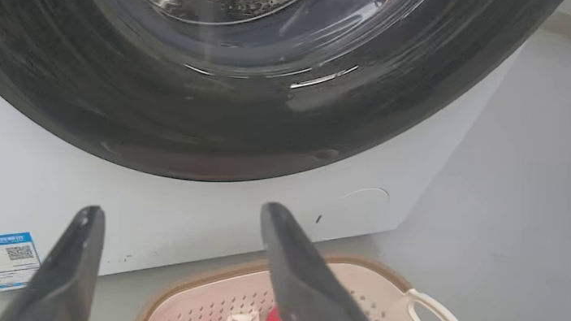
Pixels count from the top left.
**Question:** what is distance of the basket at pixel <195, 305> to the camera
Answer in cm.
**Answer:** 42.1 cm

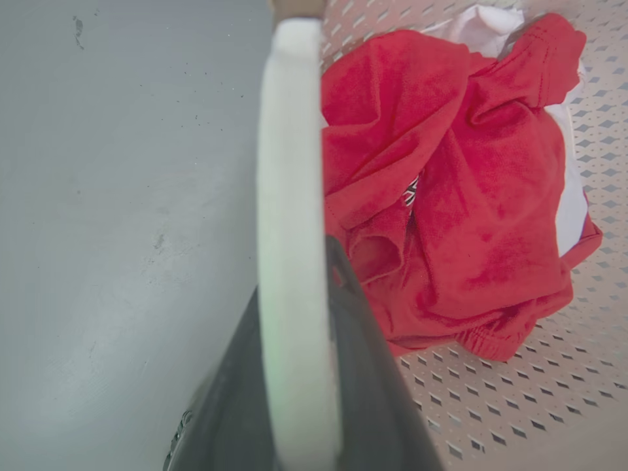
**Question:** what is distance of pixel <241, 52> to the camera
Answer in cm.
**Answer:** 45.6 cm

